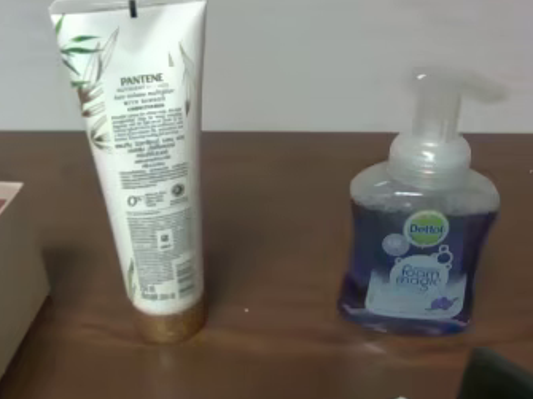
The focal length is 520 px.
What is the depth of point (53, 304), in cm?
37.0
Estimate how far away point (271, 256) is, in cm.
40.6
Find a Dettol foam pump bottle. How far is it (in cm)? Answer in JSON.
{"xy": [419, 239], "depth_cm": 28.7}
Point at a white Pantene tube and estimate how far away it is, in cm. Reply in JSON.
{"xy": [147, 170], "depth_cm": 27.3}
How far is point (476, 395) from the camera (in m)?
0.086
